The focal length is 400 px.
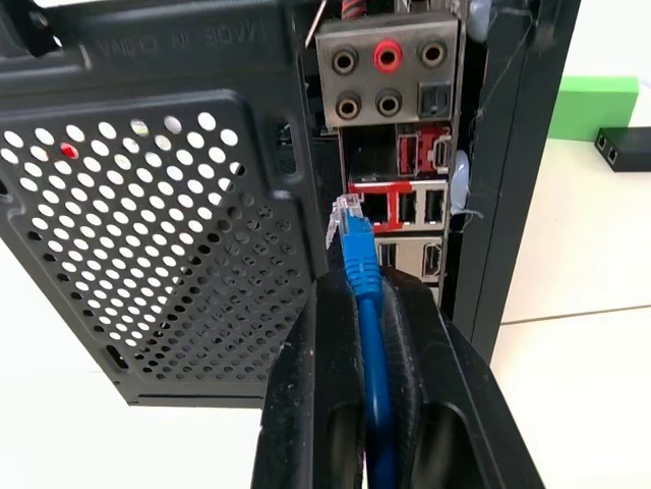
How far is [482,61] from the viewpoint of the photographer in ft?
0.35

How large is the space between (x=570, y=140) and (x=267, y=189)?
41.4 centimetres

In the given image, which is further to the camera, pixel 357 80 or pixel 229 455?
pixel 229 455

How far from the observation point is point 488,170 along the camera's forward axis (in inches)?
4.88

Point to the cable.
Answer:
(365,305)

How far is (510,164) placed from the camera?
122 millimetres

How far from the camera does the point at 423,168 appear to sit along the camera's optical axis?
0.13 m

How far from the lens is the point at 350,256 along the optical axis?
0.299ft

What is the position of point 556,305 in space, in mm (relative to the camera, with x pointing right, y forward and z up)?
(146, 248, -38)

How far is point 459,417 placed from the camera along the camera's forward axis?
0.185ft

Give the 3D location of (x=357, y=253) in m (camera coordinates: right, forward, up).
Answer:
(0.008, 0.091, -0.002)

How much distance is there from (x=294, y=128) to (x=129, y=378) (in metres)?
0.16

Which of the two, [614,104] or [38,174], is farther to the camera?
[614,104]

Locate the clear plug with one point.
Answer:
[350,220]

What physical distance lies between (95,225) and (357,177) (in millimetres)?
96

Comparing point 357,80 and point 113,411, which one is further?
point 113,411

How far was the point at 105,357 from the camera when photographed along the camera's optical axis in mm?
195

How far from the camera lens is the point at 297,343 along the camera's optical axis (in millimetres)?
67

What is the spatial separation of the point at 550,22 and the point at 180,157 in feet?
0.35
